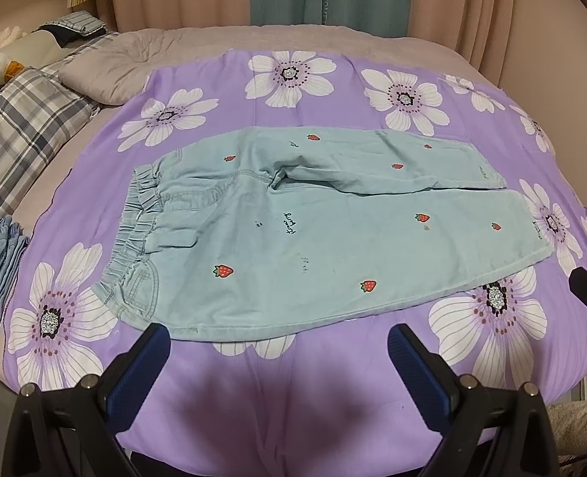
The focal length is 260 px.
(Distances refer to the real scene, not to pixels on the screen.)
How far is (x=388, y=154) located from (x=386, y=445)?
1.379ft

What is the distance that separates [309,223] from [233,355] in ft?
0.561

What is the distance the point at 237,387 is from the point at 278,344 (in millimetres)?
54

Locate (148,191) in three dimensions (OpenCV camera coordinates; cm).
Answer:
(-20.4, -6.9, 32.2)

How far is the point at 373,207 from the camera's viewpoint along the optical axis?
1.075 ft

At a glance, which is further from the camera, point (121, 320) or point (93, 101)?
point (93, 101)

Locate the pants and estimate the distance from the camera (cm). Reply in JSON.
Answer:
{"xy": [323, 238], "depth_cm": 29.4}

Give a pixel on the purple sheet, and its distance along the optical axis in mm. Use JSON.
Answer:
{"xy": [264, 402], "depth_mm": 187}

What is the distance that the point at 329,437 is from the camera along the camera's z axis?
16.8 centimetres

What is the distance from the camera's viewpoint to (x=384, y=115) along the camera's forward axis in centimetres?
49.1

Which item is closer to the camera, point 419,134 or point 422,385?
point 422,385

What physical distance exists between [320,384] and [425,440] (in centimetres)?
12.1

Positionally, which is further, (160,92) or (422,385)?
(160,92)

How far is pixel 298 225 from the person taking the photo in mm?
305

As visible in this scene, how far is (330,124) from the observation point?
1.518 ft

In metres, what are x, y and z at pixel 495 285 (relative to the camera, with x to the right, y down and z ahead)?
(0.265, 0.056, 0.259)

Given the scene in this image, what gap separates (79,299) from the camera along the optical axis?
0.761 feet

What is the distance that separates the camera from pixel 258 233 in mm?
279

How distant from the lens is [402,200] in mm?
338
